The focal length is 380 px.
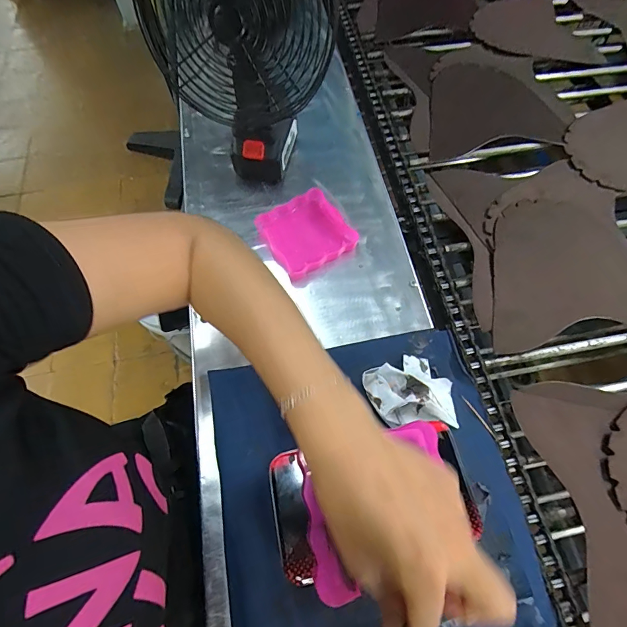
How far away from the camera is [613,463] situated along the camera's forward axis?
419 mm

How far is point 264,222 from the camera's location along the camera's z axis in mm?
526

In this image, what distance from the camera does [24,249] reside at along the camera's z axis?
0.664 ft

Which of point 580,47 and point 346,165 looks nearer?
point 346,165

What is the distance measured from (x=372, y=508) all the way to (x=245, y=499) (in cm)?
22.9

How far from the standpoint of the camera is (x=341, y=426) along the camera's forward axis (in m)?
0.22

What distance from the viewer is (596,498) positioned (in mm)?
407

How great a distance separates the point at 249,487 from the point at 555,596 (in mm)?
320

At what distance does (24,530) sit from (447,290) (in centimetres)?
48.5

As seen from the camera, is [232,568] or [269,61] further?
[269,61]

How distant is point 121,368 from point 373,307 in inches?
40.36

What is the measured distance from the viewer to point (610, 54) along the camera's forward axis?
751 millimetres

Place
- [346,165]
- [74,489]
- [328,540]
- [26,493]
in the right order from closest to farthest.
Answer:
[26,493], [74,489], [328,540], [346,165]

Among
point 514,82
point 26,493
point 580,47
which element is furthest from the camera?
point 580,47

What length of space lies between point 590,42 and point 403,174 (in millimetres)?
548

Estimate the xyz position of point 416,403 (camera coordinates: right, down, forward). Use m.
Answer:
(0.105, 0.092, 0.389)

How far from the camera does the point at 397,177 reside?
1.987 ft

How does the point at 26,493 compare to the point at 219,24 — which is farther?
the point at 219,24

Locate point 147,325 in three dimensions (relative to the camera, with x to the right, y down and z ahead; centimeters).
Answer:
(-38.6, 2.7, 88.8)

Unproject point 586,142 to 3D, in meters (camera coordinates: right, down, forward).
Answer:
(0.466, -0.291, 0.651)

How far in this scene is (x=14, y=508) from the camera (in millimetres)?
175

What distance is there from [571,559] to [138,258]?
49.9 cm

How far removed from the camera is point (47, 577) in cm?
17.9
